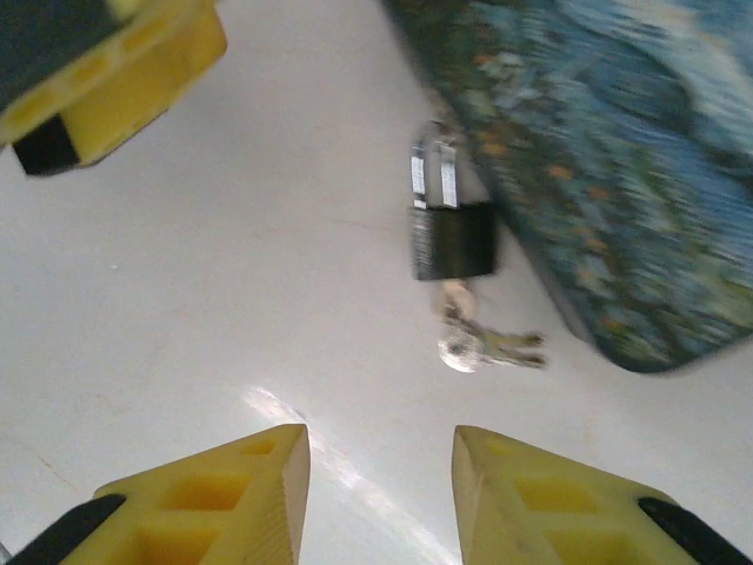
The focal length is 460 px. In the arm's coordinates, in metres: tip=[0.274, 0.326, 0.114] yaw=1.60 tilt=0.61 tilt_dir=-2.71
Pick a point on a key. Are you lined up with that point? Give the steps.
Key: pixel (471, 344)
Where the gripper would land, going straight down: (444, 386)
Error right in the picture ≈ 0.012 m
Error up in the picture ≈ 0.018 m
Picture right, in the arm's axes = (cos(yaw), sin(yaw)) = (cos(1.60), sin(1.60)) = (-0.029, 1.000)
Picture up, in the arm's axes = (-sin(yaw), cos(yaw)) = (-1.000, -0.029)
Move = error right × picture right + error up × picture up = 0.012 × (-0.029, 1.000) + 0.018 × (-1.000, -0.029) = (-0.018, 0.011) m
New position = tip + move = (0.274, 0.326) + (-0.018, 0.011) = (0.256, 0.337) m
Length of the move = √((-0.018)² + 0.011²) = 0.021 m
Lined up (within 0.02 m)? 0.021 ≥ 0.02, so no
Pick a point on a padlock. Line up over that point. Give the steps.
Padlock: pixel (452, 239)
Where the gripper would land, going straight down: (444, 386)
Error right in the picture ≈ 0.006 m
Error up in the picture ≈ 0.058 m
Picture right, in the arm's axes = (cos(yaw), sin(yaw)) = (cos(1.60), sin(1.60)) = (-0.029, 1.000)
Picture up, in the arm's axes = (-sin(yaw), cos(yaw)) = (-1.000, -0.029)
Move = error right × picture right + error up × picture up = 0.006 × (-0.029, 1.000) + 0.058 × (-1.000, -0.029) = (-0.058, 0.004) m
New position = tip + move = (0.274, 0.326) + (-0.058, 0.004) = (0.216, 0.330) m
Length of the move = √((-0.058)² + 0.004²) = 0.058 m
Lined up already (within 0.02 m)? 0.058 ≥ 0.02, so no
